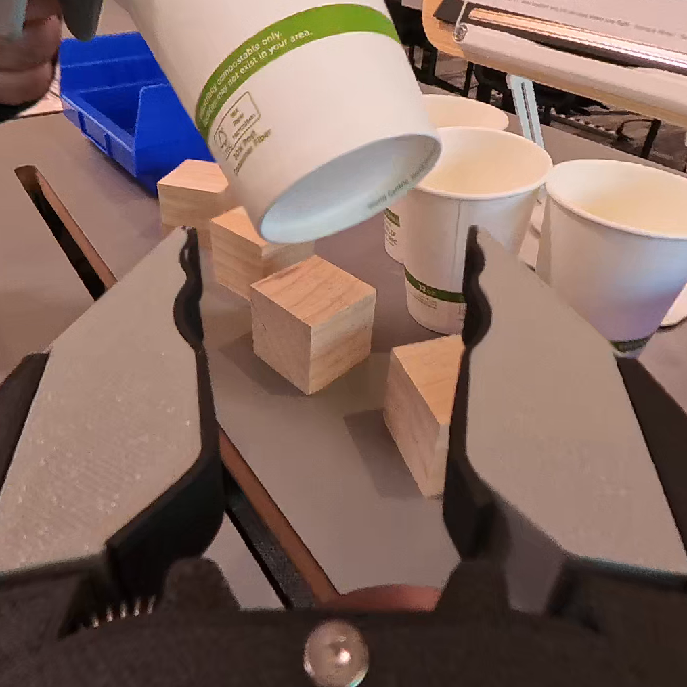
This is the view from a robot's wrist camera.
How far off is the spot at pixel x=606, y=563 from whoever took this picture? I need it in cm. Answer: around 6.5cm
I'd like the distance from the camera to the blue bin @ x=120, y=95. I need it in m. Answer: around 0.578m
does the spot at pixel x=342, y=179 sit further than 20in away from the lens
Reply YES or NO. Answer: NO
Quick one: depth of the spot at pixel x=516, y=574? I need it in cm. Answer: around 7.2cm
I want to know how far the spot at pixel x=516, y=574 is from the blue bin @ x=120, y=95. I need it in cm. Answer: around 65.4cm
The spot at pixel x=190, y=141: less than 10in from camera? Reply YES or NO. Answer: NO
